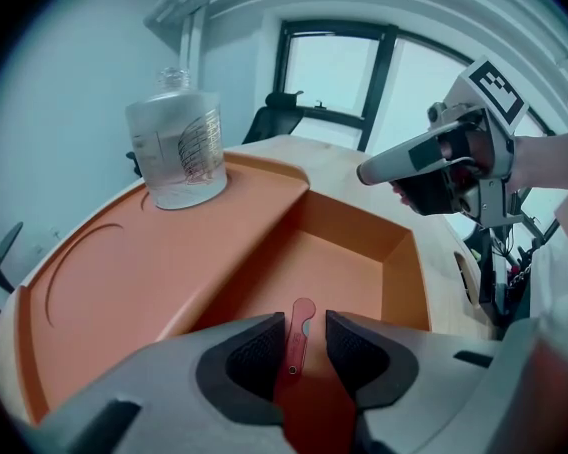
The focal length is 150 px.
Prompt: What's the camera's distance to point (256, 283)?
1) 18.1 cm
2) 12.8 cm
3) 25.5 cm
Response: 2) 12.8 cm

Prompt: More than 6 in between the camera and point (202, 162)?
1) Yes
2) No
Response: 2) No

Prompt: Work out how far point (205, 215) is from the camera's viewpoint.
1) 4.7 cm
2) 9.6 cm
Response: 2) 9.6 cm

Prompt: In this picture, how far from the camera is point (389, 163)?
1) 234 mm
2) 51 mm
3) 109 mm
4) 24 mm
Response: 3) 109 mm

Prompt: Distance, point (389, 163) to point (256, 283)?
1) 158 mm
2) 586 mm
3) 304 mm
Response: 1) 158 mm

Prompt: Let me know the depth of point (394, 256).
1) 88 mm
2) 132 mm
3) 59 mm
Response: 2) 132 mm

